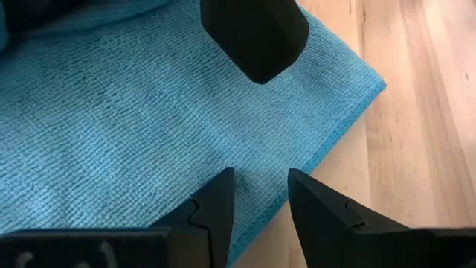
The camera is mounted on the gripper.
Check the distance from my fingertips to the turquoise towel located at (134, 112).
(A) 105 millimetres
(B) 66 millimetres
(B) 66 millimetres
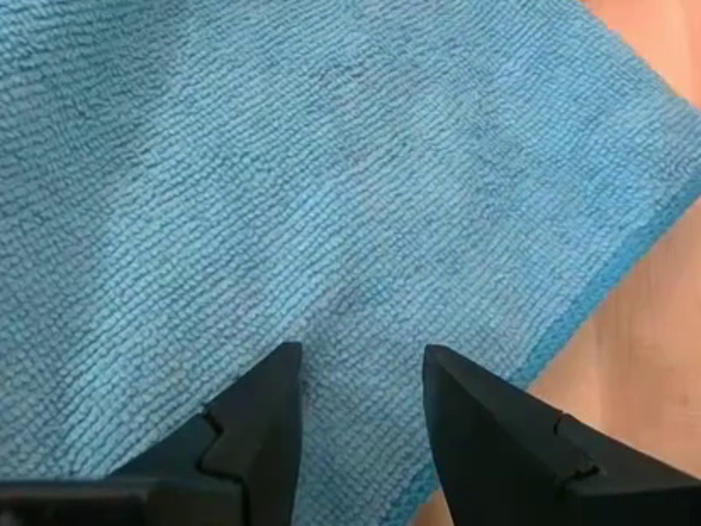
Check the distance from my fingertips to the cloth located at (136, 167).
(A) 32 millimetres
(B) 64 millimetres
(B) 64 millimetres
